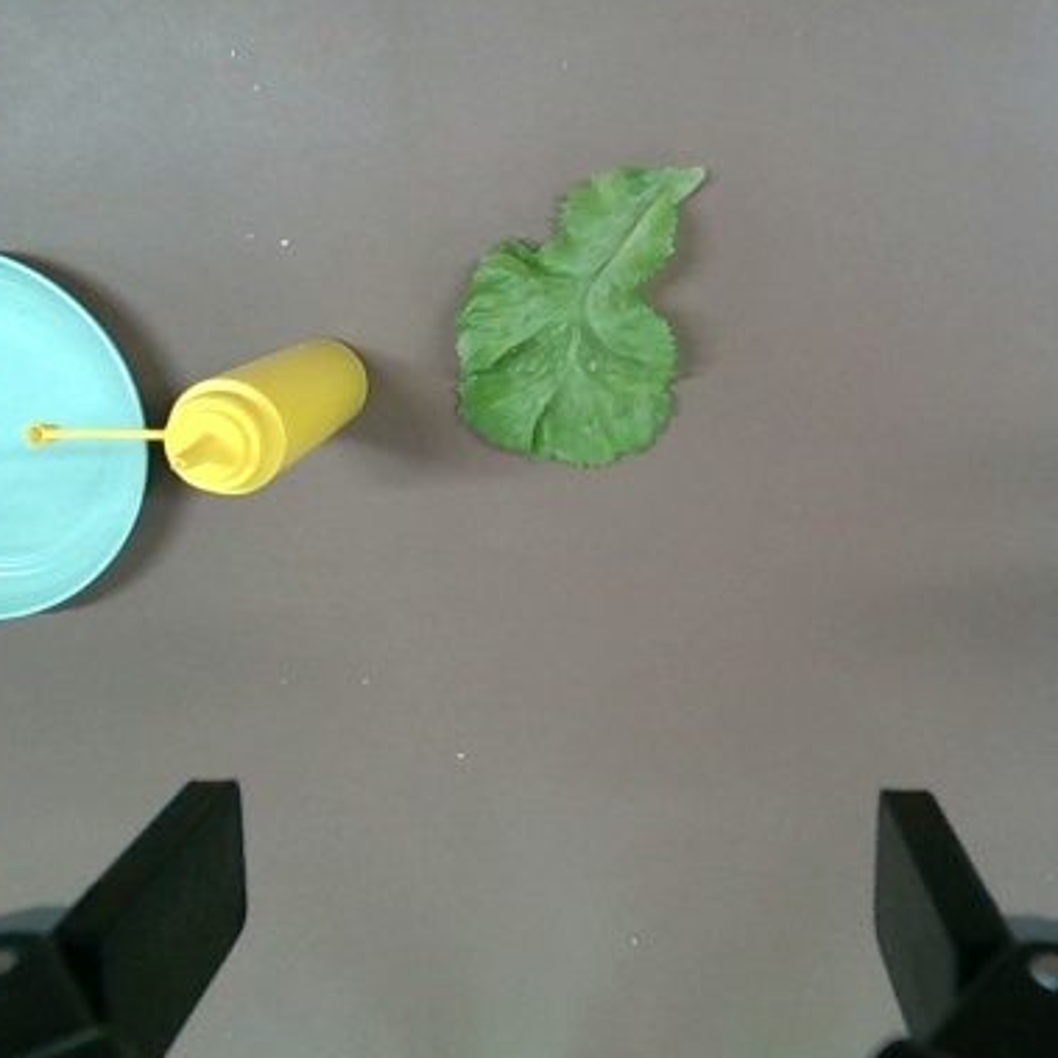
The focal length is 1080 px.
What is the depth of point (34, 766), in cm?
61.4
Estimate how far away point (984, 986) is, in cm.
10.3
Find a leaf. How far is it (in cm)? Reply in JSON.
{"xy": [568, 358], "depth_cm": 55.0}
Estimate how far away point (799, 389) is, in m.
0.561
